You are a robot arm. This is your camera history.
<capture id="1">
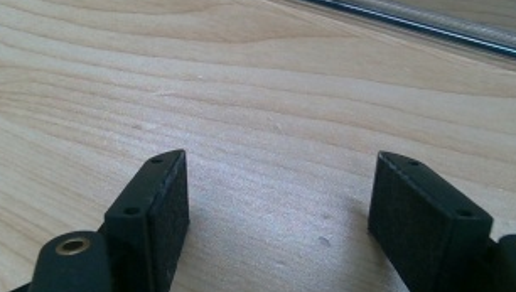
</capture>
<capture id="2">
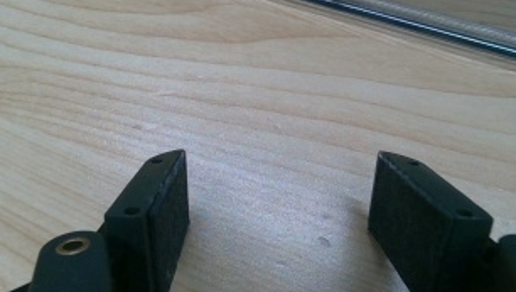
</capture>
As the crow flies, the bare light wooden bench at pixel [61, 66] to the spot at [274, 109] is 82 millimeters.
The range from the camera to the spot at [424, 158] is 119 millimeters.
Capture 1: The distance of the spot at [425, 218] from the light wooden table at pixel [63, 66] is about 133 millimeters.
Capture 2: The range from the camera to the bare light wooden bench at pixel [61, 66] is 138 millimeters.
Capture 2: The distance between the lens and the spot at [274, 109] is 128 millimeters.
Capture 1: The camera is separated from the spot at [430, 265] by 68 millimeters.
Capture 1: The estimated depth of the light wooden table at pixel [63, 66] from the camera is 138 millimeters.
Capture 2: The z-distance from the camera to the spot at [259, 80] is 135 millimeters.
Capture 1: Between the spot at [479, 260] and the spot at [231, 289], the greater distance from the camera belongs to the spot at [231, 289].
